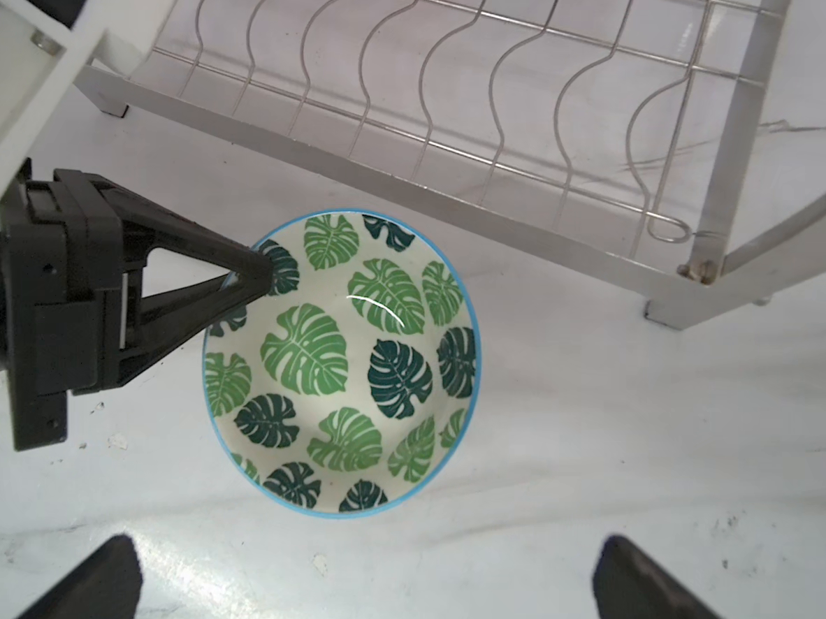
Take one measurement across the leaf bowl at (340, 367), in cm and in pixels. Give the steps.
Real size ≈ 12.9 cm
Opposite edges: (270, 496), (420, 234)
Size in pixels = √((420 - 270)² + (496 - 234)²) = 302 px
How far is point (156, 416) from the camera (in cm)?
28.4
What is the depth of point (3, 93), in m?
0.123
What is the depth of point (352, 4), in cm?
32.7
